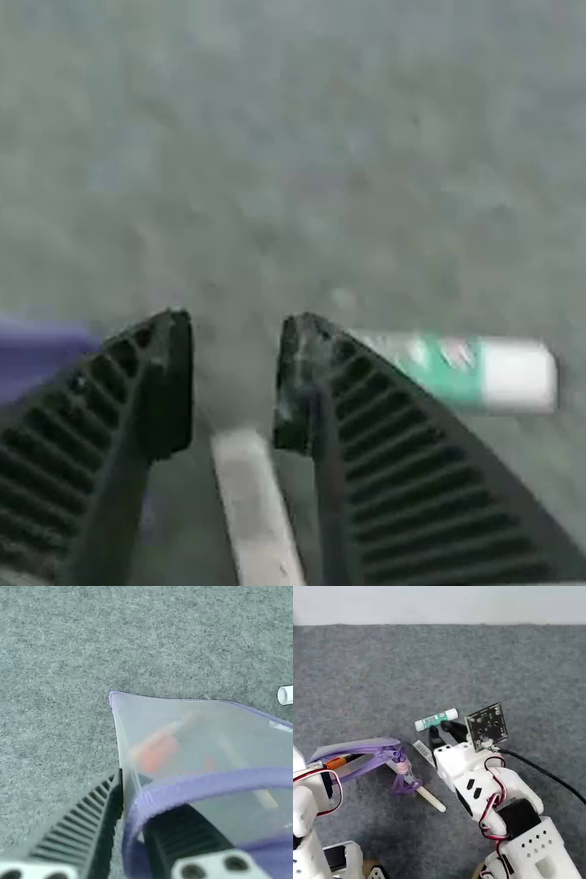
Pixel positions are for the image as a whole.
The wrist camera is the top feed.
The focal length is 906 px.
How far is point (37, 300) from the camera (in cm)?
33.2
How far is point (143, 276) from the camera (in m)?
0.34
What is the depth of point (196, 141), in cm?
38.8
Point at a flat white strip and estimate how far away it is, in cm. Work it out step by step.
Location: (258, 545)
Edges: (232, 545), (293, 531)
Span in the image = √((293 - 232)² + (545 - 531)²) = 63 px
Actual span ≈ 1.7 cm
Depth = focal length × actual span / span in the image = 906 × 1.7 / 63 = 24.4 cm
